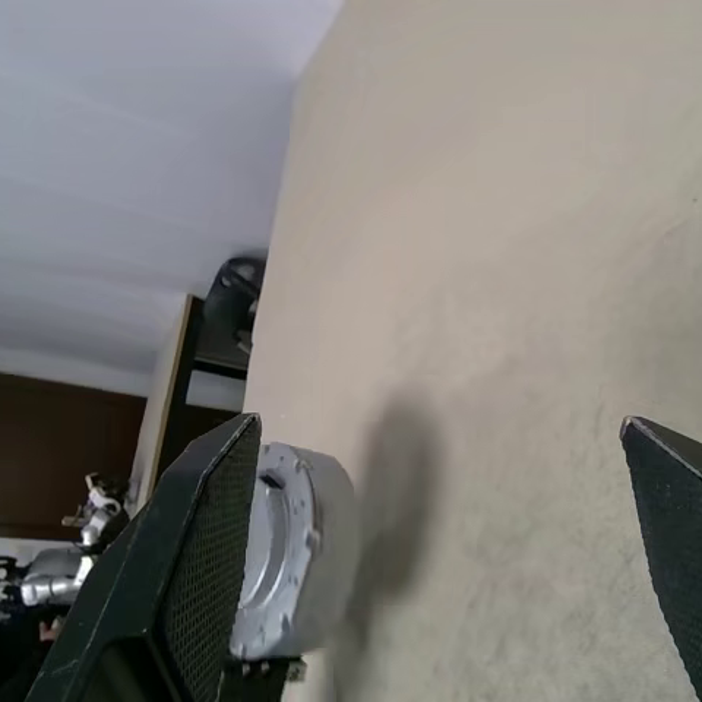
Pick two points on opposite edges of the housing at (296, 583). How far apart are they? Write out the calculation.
Real span ~ 8.2 cm
Edges: (285, 657), (316, 453)
Span in the image = sqrt((316 - 285)**2 + (657 - 453)**2) = 206 px
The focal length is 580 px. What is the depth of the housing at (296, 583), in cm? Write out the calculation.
Depth = focal length * real span / span in the image = 580 * 8.2 / 206 = 23.1 cm
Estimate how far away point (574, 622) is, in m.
0.175
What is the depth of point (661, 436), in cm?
9.2
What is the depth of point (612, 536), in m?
0.169
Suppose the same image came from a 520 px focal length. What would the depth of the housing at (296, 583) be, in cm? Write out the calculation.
Depth = focal length * real span / span in the image = 520 * 8.2 / 206 = 20.7 cm
